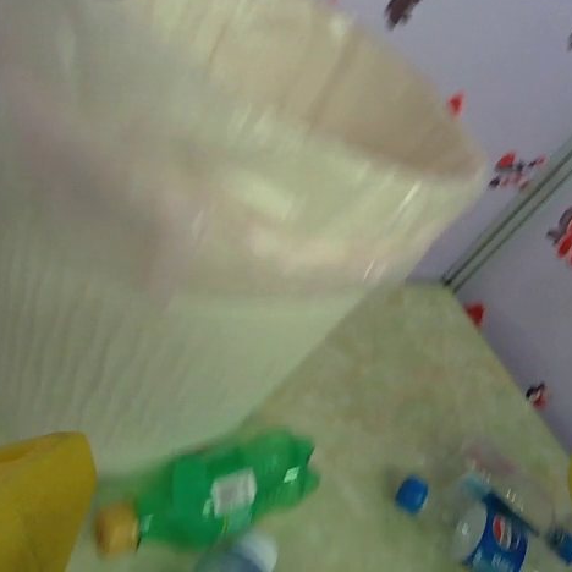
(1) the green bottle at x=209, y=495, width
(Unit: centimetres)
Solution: 5.7 centimetres.
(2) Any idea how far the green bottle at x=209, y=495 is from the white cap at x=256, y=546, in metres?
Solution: 0.048 metres.
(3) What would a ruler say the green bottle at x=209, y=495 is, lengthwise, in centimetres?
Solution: 14.8 centimetres.
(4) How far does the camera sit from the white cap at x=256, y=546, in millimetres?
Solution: 315 millimetres.
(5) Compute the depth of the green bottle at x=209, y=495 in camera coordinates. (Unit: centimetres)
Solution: 30.7 centimetres.
